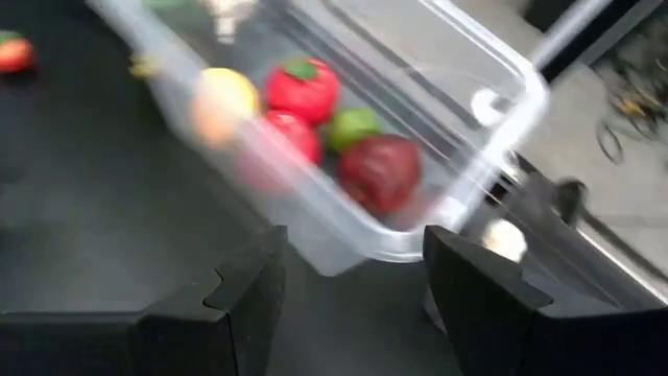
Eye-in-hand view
[request] Someone behind the camera is looking at the yellow lemon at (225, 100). Which way should they turn their head to see the dark red apple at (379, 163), right or left?
[reply] right
[request] Sorting objects by depth in ascending order, with depth measured from the camera, which comes first, the yellow lemon or the dark red apple?
[reply] the yellow lemon
[request] Which way would a fan aimed from the dark red apple at the yellow lemon push the air, right or left as seen by the camera?
[reply] left
